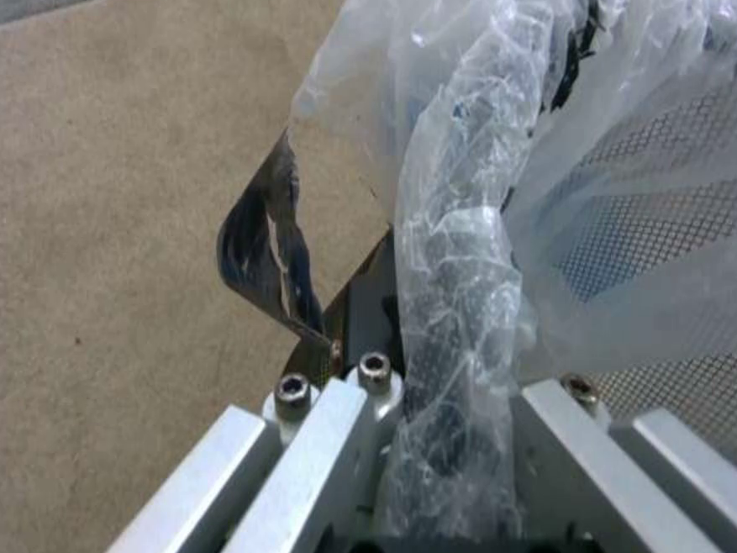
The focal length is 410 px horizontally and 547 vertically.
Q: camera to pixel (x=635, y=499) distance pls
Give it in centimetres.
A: 6.7 centimetres
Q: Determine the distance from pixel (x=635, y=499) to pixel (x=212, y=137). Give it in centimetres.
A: 57.5 centimetres
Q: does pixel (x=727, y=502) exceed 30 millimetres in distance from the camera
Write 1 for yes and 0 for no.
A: 1
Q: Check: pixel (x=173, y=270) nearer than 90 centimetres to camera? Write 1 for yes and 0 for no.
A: 1
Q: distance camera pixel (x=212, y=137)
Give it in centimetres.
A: 55.4 centimetres
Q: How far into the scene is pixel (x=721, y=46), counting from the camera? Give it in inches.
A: 5.3 inches
